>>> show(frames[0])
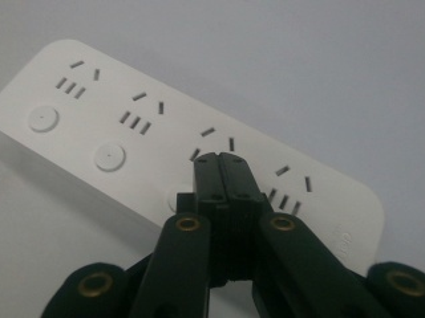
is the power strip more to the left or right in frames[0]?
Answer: left
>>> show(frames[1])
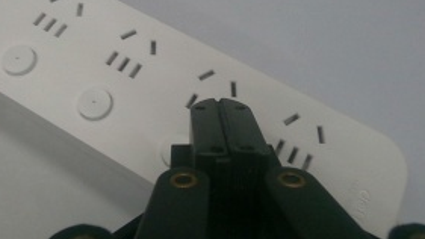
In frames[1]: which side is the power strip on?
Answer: left
